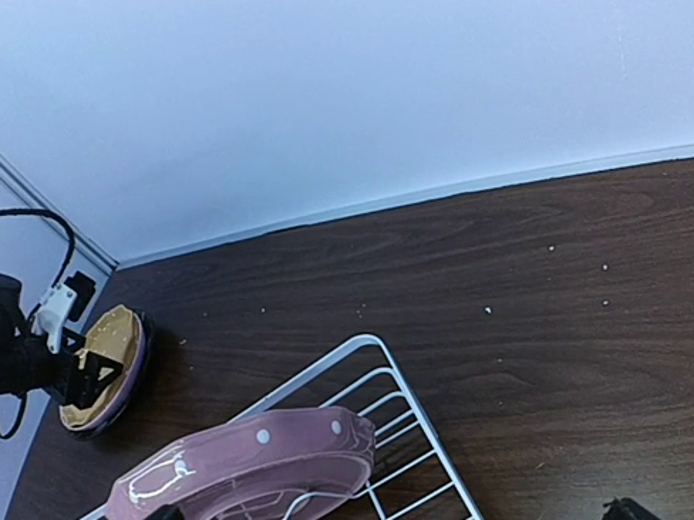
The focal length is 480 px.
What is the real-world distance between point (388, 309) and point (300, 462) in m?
0.251

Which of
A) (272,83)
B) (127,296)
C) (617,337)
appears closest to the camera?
(617,337)

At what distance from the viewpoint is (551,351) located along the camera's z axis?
1.190 feet

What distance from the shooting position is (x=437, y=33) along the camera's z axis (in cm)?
42.8

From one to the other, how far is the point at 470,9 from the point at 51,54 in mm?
557

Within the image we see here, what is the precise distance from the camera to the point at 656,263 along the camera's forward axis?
0.356 meters

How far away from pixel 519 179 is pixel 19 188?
891 mm

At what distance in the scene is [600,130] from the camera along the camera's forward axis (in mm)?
449

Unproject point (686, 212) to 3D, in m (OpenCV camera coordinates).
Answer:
(0.312, -0.048, 0.368)

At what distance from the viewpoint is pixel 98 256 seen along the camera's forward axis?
93.3cm

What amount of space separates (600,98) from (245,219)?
0.518 m

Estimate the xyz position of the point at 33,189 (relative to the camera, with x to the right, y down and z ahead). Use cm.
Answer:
(-62.9, -14.5, 82.2)

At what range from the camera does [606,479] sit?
27.6 centimetres

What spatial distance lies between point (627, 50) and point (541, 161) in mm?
165

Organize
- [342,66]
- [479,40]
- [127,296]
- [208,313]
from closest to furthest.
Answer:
[479,40] → [342,66] → [208,313] → [127,296]

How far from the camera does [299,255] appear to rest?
24.25 inches

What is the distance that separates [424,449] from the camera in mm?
364

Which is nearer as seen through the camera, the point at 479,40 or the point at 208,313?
the point at 479,40

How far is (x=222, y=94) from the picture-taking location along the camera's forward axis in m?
0.552

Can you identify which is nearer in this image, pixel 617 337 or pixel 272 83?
pixel 617 337

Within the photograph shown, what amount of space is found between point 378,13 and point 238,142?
10.37 inches

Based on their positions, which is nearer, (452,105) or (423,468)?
(423,468)

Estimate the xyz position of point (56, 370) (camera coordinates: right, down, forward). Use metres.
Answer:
(-0.330, 0.119, 0.468)
